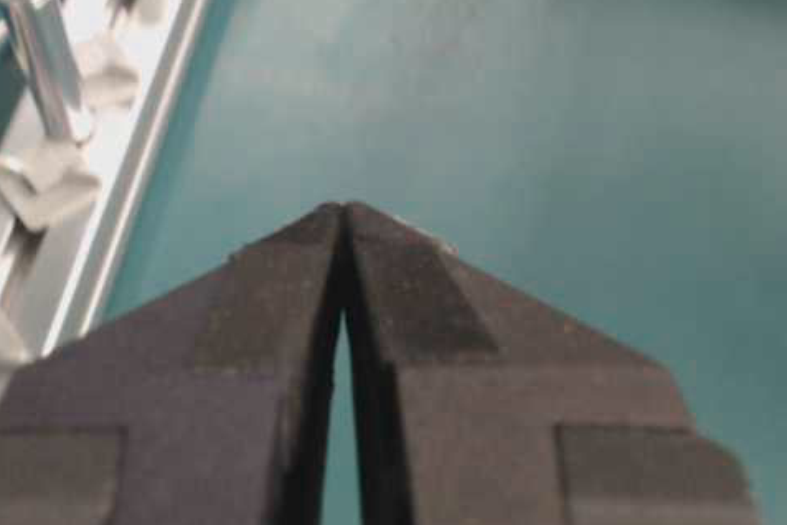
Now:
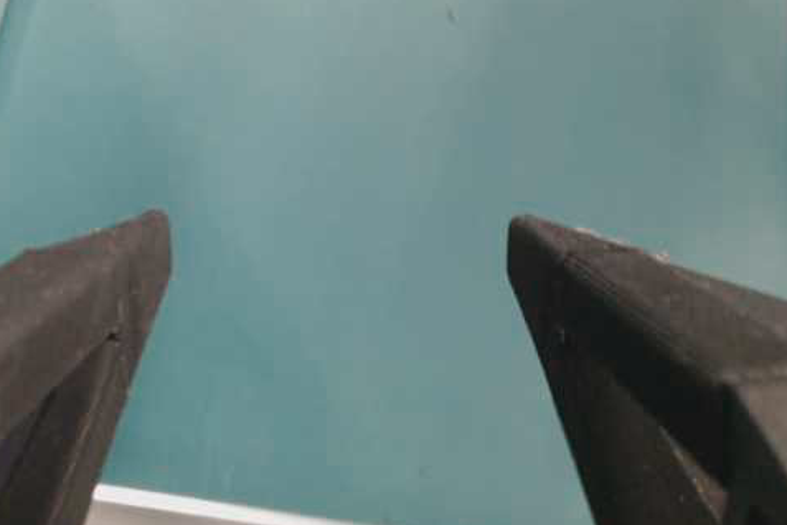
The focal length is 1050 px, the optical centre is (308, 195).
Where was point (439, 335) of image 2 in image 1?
out of view
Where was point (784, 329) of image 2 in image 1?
on the gripper
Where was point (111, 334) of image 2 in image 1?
on the gripper
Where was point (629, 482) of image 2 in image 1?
on the gripper
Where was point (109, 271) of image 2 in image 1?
on the gripper
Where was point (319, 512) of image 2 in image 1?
out of view
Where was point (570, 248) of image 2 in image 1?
on the gripper
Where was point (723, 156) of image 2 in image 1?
out of view
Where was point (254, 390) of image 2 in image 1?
out of view
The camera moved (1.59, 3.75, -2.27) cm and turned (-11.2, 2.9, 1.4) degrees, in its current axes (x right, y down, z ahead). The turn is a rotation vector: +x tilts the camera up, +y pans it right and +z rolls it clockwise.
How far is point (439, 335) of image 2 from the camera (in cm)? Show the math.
In image 1: out of view, so can't triangulate
Depth ~ 25.9 cm
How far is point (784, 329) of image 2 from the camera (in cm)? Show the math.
In image 1: it moves with the camera, so can't triangulate
Depth ~ 10.7 cm
